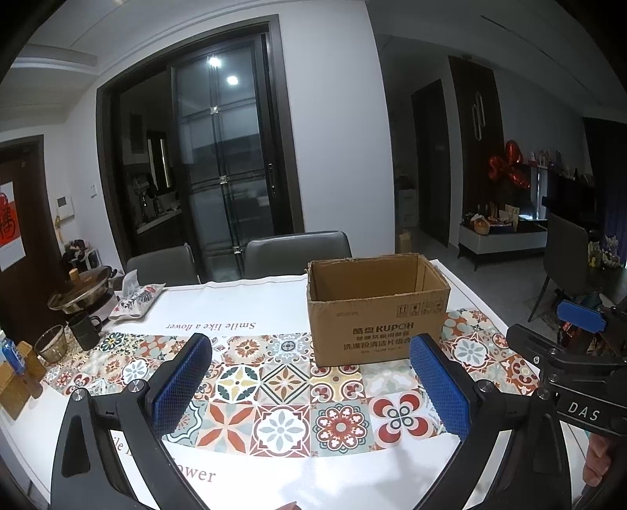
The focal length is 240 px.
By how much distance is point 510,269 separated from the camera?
6.387 feet

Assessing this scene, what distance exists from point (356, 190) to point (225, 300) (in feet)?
3.508

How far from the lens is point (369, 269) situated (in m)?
0.482

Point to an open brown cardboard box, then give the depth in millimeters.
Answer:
[376,314], 357 millimeters

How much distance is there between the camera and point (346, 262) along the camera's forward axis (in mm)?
477

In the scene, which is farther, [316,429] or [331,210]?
[331,210]

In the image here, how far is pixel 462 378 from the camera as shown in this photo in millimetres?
70

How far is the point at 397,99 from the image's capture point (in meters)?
2.800

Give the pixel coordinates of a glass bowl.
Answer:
(51, 345)

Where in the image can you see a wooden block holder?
(14, 380)

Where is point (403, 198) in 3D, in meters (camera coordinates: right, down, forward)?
(1.400, -1.039, 3.372)

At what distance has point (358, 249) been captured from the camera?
61.95 inches

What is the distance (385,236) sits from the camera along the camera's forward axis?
154.0cm

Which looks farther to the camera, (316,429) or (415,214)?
(415,214)

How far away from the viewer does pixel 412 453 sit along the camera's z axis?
23.6 centimetres

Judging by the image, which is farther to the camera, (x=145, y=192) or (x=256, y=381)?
(x=145, y=192)

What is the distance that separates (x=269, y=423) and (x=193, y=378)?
301 millimetres

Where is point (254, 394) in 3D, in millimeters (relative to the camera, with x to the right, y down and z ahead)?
(-99, 223, 373)

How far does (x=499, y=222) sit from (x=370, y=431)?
8.501 feet

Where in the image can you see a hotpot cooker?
(84,290)

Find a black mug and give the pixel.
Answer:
[84,330]

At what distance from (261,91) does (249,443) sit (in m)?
1.685

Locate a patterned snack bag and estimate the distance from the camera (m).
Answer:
(135, 300), 0.613 m
